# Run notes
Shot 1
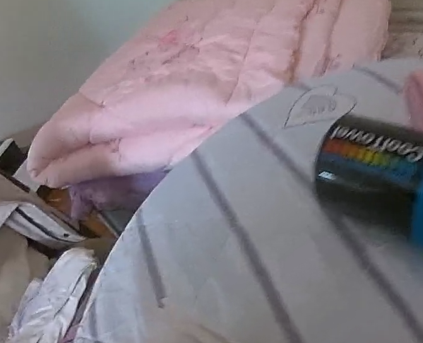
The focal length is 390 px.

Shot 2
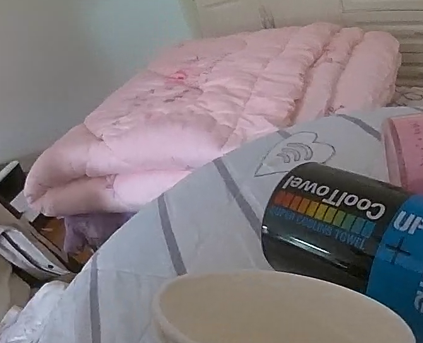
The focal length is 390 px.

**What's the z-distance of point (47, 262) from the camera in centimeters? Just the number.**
81.2

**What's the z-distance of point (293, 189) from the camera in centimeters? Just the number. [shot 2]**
18.6

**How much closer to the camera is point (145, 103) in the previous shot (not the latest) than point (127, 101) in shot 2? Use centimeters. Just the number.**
31.3

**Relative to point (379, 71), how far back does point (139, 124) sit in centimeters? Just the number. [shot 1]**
57.8

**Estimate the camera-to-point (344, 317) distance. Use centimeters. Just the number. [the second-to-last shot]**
19.1

